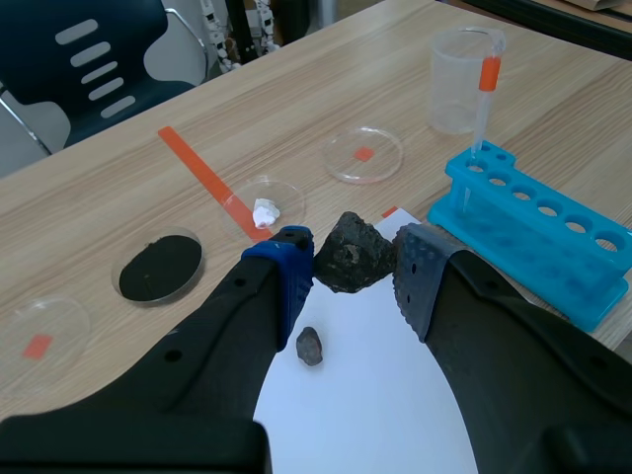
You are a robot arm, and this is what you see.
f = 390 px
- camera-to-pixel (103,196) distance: 17.7 in.
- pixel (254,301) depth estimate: 3.8 in.
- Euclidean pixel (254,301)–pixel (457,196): 11.4 in.
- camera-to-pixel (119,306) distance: 13.9 in.
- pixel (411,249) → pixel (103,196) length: 17.1 in.
